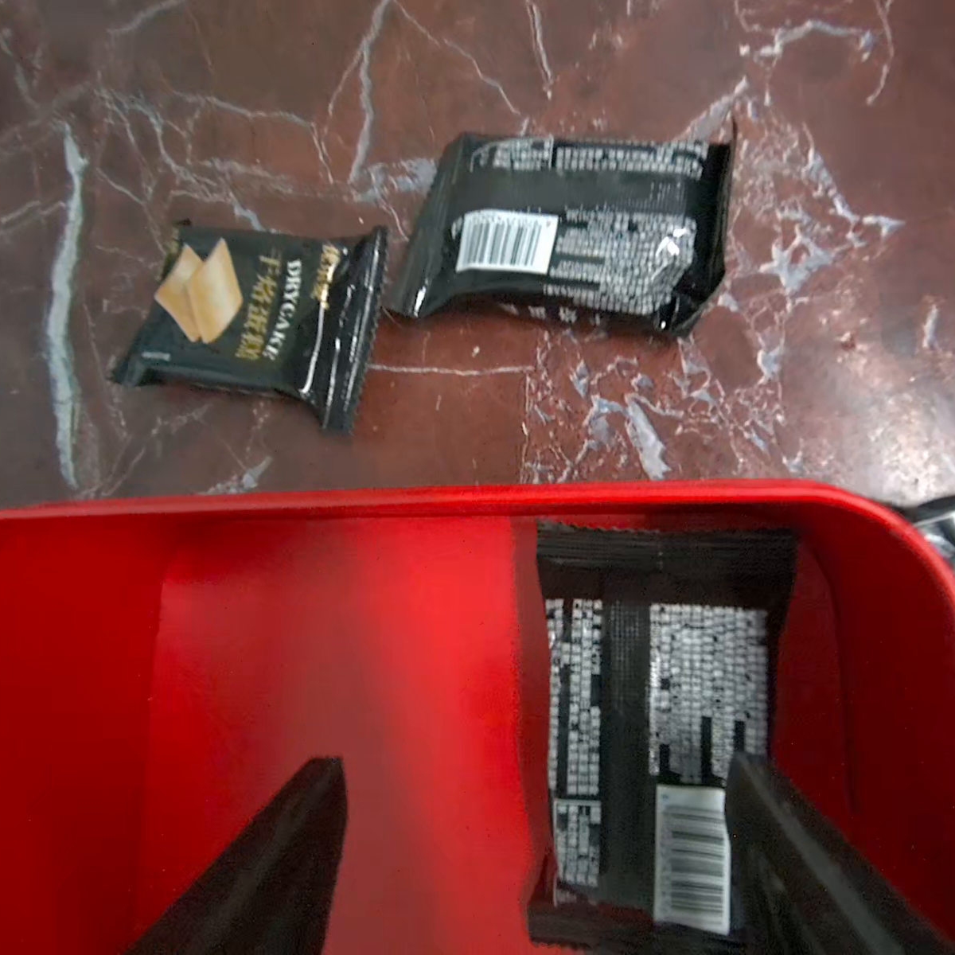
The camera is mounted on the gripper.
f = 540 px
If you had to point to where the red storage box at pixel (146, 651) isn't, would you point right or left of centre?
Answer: right
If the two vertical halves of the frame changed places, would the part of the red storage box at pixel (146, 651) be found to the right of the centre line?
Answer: yes
